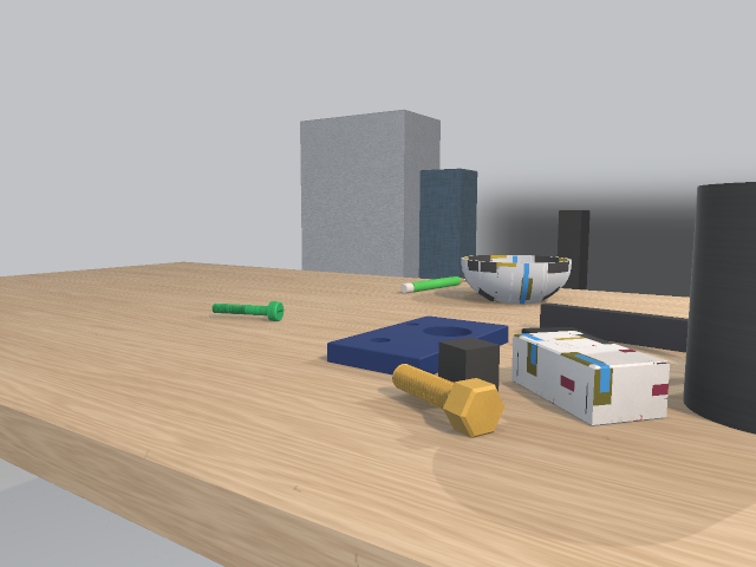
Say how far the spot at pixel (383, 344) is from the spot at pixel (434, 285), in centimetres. 32.0
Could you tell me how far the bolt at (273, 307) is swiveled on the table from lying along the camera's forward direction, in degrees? 74
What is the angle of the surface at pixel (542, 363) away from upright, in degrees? 0
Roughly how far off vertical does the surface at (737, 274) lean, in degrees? 0
